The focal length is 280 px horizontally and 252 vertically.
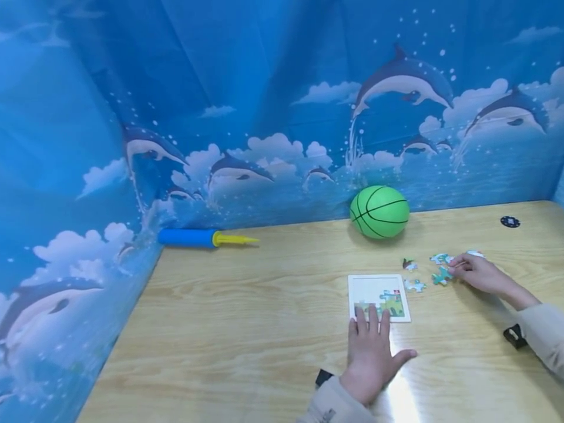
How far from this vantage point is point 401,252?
1.974 ft

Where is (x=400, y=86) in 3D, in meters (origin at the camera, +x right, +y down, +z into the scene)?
(0.227, -0.266, 0.516)

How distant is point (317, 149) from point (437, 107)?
259 mm

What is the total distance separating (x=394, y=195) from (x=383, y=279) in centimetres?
19.8

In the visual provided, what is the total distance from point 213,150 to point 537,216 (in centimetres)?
76.7

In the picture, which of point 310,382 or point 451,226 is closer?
point 310,382

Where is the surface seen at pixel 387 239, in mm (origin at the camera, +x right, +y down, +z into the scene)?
(247, 74, 635)

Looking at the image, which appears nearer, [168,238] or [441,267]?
[441,267]

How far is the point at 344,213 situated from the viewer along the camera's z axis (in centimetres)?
72.3

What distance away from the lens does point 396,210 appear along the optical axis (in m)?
0.58

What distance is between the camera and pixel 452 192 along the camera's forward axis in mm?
645

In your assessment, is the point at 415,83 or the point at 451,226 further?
the point at 451,226

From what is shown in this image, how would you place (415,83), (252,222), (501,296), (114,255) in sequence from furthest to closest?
(252,222), (114,255), (415,83), (501,296)

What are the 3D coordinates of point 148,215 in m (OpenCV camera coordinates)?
(-0.310, 0.012, 0.683)

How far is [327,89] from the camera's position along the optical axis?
527mm

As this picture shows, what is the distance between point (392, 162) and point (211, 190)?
429 millimetres

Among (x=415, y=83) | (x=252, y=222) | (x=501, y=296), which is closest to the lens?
(x=501, y=296)

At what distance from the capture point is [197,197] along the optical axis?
2.358 feet

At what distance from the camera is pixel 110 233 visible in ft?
1.93

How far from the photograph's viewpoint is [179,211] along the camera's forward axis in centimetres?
76.3

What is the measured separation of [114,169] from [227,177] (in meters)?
0.21

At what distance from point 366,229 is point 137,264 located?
1.702 ft

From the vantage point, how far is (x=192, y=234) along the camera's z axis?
78.0cm
